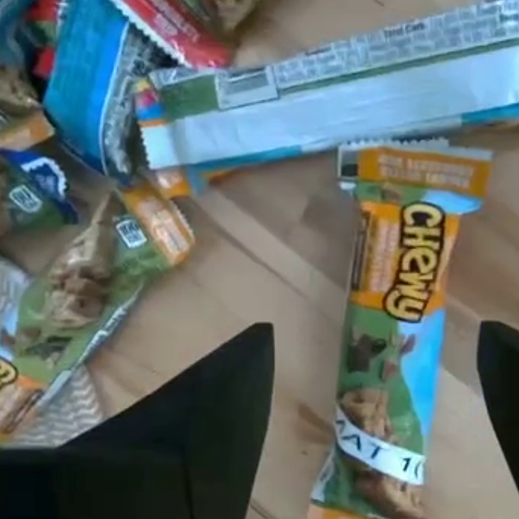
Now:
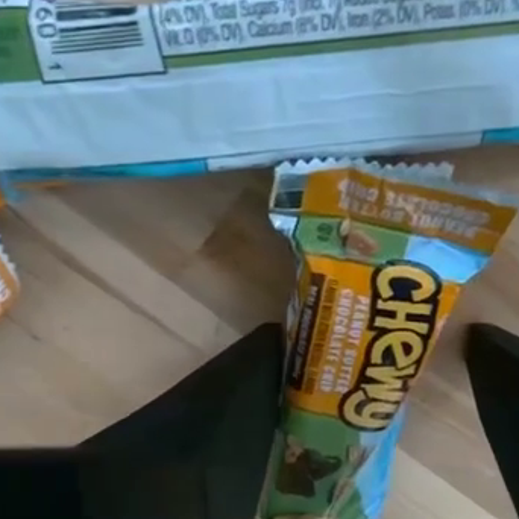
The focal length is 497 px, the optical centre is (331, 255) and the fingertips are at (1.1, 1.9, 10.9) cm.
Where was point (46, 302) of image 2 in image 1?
[206, 259]
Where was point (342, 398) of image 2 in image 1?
[384, 295]
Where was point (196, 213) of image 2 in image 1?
[297, 192]
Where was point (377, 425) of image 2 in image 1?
[410, 318]
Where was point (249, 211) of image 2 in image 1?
[328, 186]
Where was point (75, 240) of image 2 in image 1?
[226, 217]
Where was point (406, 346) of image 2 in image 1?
[425, 258]
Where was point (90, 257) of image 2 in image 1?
[234, 227]
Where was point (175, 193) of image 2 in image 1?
[285, 180]
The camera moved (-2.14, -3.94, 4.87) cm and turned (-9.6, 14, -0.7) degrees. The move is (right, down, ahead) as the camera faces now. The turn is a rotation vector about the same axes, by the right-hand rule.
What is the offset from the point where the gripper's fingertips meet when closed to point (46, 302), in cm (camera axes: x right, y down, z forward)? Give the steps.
In image 1: (206, 259)
Lens distortion: small
Corrected for the turn = (206, 259) rotated by (9.6, -14, 0.7) degrees = (63, 168)
Parallax in y = 168 - 302 = -134 px
Pixels from centre = 168 - 255 = -87 px
Depth = (focal length * move down - pixels from centre * move ahead) / parallax = (497 * (-3.94) - (-87) * 4.87) / (-134) = (-1958.18 - (-423.69)) / (-134) = -1534.49 / (-134) = 11.5 cm
Right of the camera = (x - centre x) * depth / focal length = (46 - 331) * 11.5 / 497 = -6.6 cm
Down from the camera = (y - centre y) * depth / focal length = (302 - 255) * 11.5 / 497 = 1.1 cm
Offset = (right, down, depth) - fingertips = (-6.6, 1.1, 11.5) - (1.1, 1.9, 10.9) = (-7.7, -0.8, 0.6) cm
Would closing now pinch that exact spot? no
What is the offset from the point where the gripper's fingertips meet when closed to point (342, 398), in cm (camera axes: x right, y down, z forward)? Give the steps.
In image 1: (384, 295)
Lens distortion: small
Corrected for the turn = (384, 295) rotated by (9.6, -14, 0.7) degrees = (262, 211)
Parallax in y = 211 - 398 = -187 px
Pixels from centre = 211 - 255 = -44 px
Depth = (focal length * move down - pixels from centre * move ahead) / parallax = (497 * (-3.94) - (-44) * 4.87) / (-187) = (-1958.18 - (-214.28)) / (-187) = -1743.9 / (-187) = 9.3 cm
Right of the camera = (x - centre x) * depth / focal length = (342 - 331) * 9.3 / 497 = 0.2 cm
Down from the camera = (y - centre y) * depth / focal length = (398 - 255) * 9.3 / 497 = 2.7 cm
Offset = (right, down, depth) - fingertips = (0.2, 2.7, 9.3) - (1.1, 1.9, 10.9) = (-0.9, 0.8, -1.6) cm
Would closing now pinch that exact spot? yes
